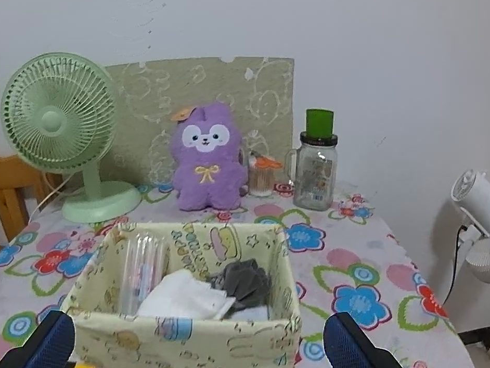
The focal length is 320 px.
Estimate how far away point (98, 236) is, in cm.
54.5
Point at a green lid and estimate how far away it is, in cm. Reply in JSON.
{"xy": [318, 118], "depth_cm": 51.3}
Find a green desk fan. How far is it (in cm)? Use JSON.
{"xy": [60, 100], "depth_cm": 44.4}
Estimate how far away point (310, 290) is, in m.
0.39
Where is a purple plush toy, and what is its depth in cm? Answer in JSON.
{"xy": [210, 175], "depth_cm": 58.1}
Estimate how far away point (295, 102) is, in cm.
62.6
